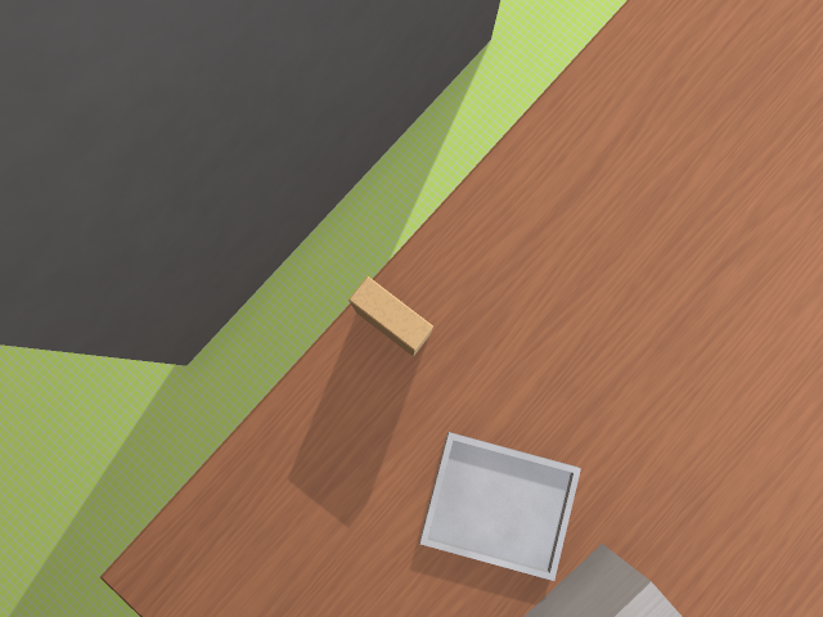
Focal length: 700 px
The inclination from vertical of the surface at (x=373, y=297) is 90 deg.
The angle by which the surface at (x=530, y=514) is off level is 0 deg.
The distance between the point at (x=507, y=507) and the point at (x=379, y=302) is 7 inches.
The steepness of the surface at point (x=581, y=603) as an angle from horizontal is 90 deg.
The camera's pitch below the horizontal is 83 deg.
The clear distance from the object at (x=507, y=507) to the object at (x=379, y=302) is 2 inches.
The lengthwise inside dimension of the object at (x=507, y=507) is 3 inches.
